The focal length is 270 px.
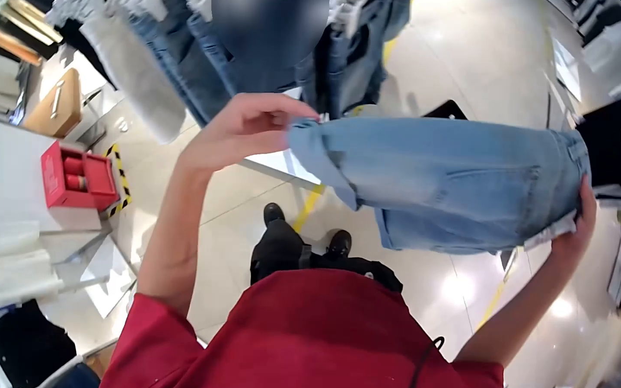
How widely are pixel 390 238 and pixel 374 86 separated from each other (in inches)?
13.78

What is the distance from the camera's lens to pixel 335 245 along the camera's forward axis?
1.39 metres

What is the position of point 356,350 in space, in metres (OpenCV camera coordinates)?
(0.060, 0.185, 0.274)

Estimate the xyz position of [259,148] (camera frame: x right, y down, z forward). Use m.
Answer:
(-0.047, -0.042, 0.241)

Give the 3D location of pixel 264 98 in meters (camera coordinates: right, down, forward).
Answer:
(-0.042, -0.092, 0.241)

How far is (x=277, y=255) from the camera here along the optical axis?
677 mm

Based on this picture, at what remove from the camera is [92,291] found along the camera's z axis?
1.49 m

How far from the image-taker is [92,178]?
4.367 ft

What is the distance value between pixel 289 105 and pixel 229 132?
0.208ft

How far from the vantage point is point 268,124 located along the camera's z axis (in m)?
0.28

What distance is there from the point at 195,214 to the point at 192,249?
5.1cm

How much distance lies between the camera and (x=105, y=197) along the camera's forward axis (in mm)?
1439

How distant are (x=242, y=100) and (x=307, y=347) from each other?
27.8 centimetres

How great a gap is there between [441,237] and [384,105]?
48.52 inches

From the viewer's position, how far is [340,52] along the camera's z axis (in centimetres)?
27.4

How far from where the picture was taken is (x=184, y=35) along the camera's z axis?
33.1 centimetres

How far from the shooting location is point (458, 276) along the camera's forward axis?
4.590ft
